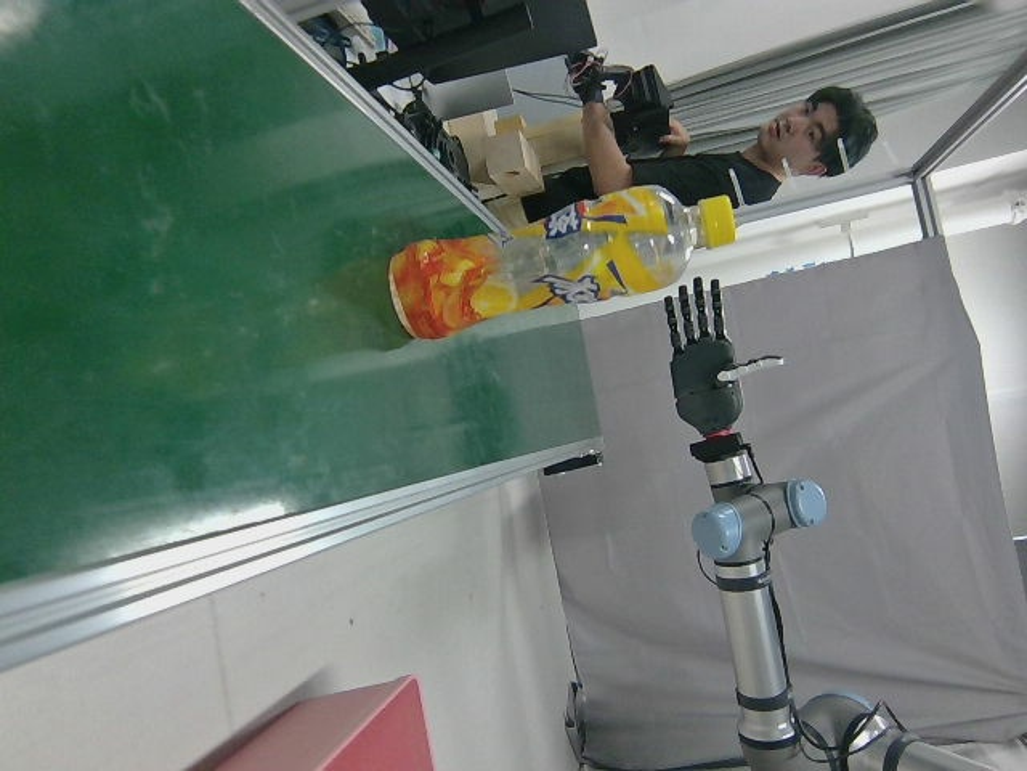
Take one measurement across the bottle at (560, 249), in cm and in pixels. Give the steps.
Physical size ≈ 6.0 cm
Edges: (552, 215), (574, 303)
Apparent size = sqrt((574 - 552)^2 + (303 - 215)^2) = 91 px
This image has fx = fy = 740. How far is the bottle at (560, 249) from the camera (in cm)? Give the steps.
Distance from the camera = focal length * physical size / apparent size = 740 * 6.0 / 91 = 48.8 cm
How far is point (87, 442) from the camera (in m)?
0.204
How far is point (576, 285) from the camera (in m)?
0.492
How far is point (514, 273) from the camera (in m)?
0.496
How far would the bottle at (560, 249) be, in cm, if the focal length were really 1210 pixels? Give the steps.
Distance from the camera = focal length * physical size / apparent size = 1210 * 6.0 / 91 = 79.8 cm
